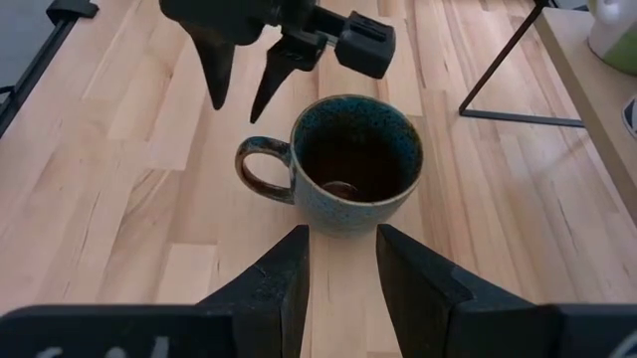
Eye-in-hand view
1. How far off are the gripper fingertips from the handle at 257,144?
15.1 cm
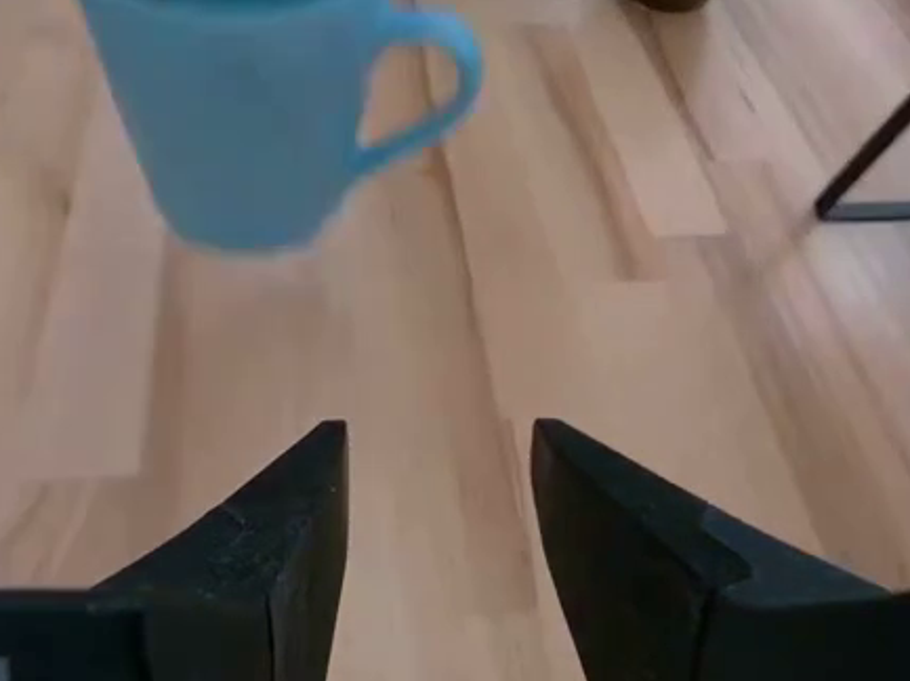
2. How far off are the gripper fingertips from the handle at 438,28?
13.2 cm
